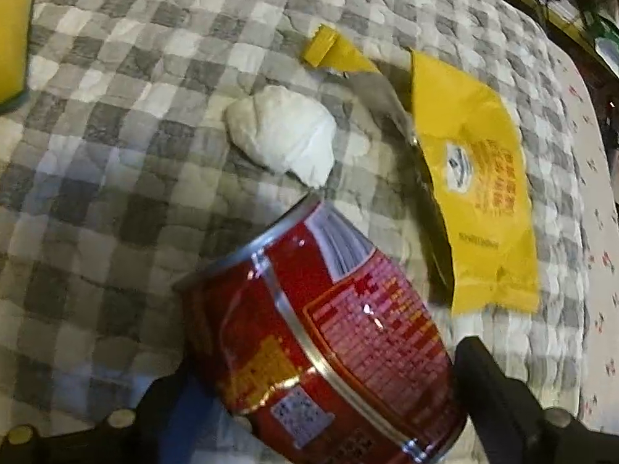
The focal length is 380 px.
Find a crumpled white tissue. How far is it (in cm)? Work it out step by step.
Location: (285, 132)
Endpoints: (266, 169), (298, 92)
Size in the image = sqrt((298 - 266)^2 + (169 - 92)^2) = 83 px
Physical size ≈ 3.0 cm
Depth = focal length * physical size / size in the image = 380 * 3.0 / 83 = 13.7 cm
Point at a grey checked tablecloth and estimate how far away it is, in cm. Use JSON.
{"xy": [168, 12], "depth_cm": 14.3}
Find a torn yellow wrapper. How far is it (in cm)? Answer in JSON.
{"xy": [476, 178], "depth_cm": 15.3}
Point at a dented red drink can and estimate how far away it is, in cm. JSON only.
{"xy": [340, 339], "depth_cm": 8.6}
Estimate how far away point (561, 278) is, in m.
0.181
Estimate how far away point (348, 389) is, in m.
0.083
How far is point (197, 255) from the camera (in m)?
0.124
